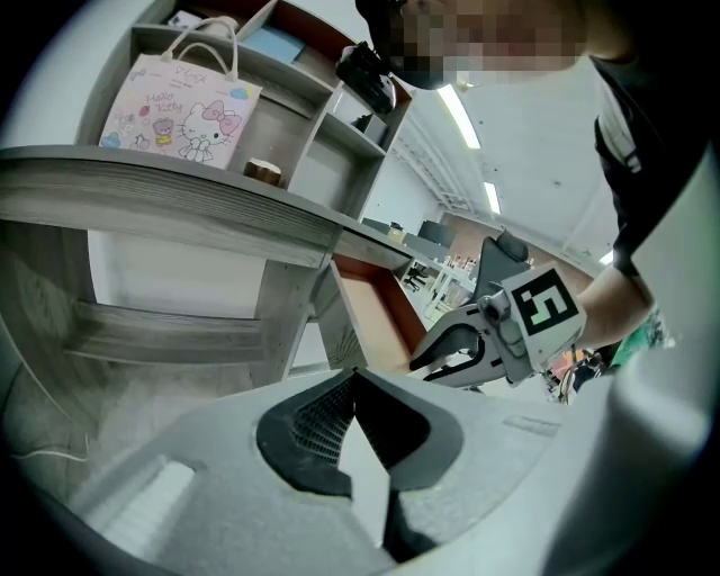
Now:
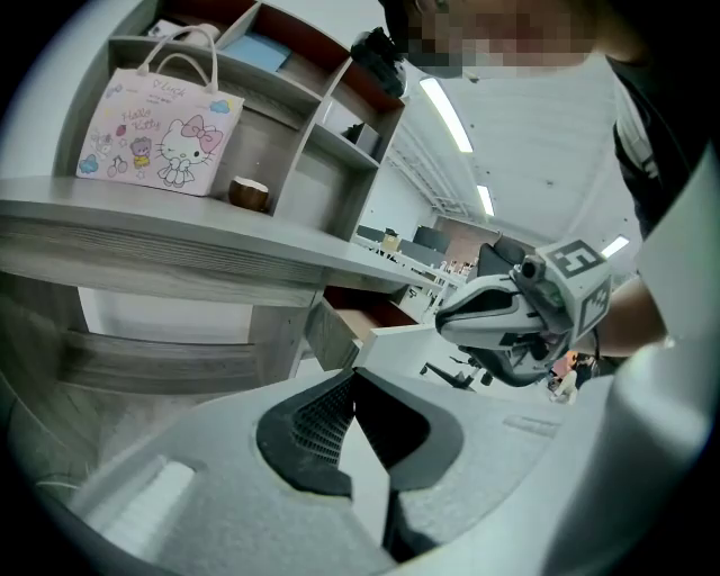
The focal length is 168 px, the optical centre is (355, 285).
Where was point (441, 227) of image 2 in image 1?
[447, 223]
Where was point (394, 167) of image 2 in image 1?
[401, 160]
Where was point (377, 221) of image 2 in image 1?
[383, 214]
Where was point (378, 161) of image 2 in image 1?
[385, 150]
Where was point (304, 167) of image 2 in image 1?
[315, 153]
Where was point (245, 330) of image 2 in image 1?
[252, 305]
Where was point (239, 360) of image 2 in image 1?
[244, 334]
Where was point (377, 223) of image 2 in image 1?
[383, 216]
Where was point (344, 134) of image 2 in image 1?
[354, 123]
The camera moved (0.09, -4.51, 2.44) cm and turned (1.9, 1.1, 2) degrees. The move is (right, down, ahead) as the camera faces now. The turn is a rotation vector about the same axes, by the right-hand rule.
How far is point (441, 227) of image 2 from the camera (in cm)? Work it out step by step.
In image 1: (447, 223)
Lens distortion: too large to triangulate
Depth by eye ≈ 470.1 cm
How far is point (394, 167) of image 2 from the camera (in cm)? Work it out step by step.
In image 1: (401, 160)
Lens distortion: too large to triangulate
Depth by eye ≈ 337.5 cm
